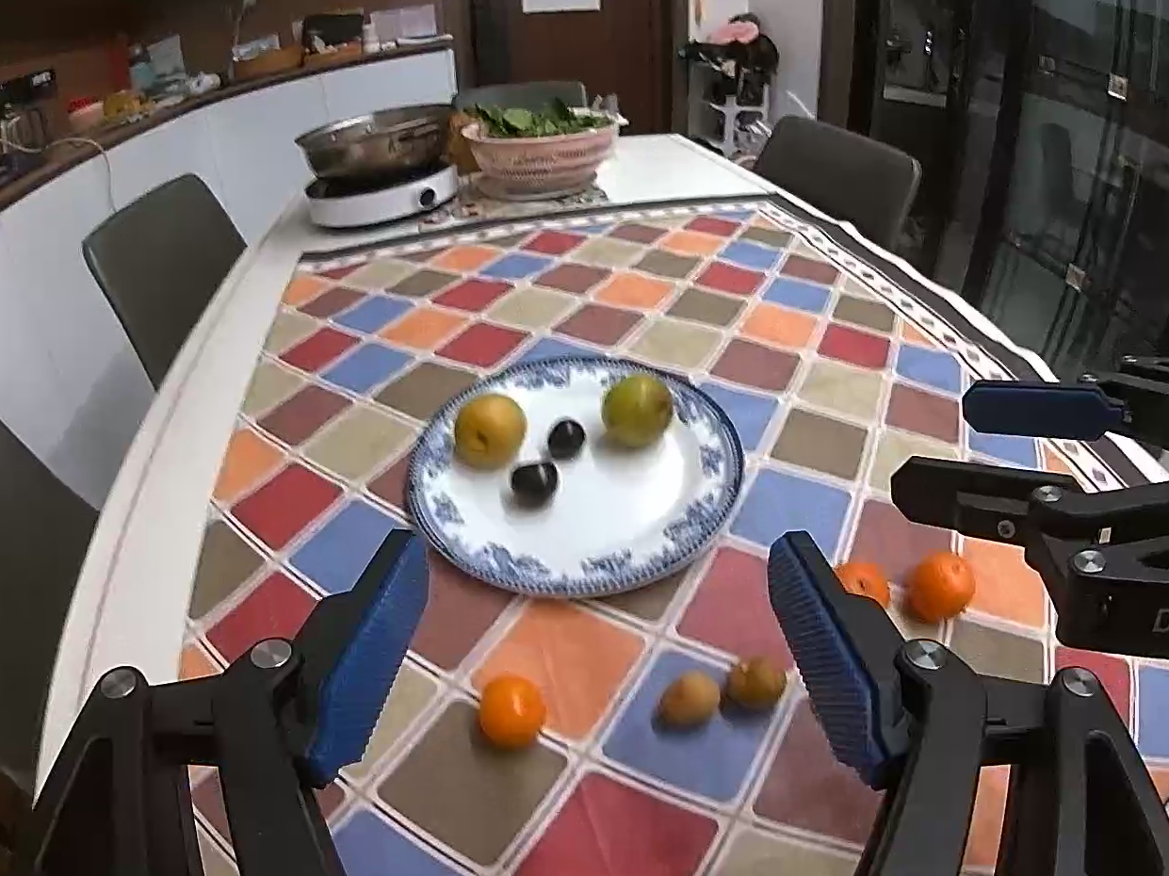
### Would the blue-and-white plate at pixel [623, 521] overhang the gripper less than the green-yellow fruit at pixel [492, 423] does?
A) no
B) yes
A

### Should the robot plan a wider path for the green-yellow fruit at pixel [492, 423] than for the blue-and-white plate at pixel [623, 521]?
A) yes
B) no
B

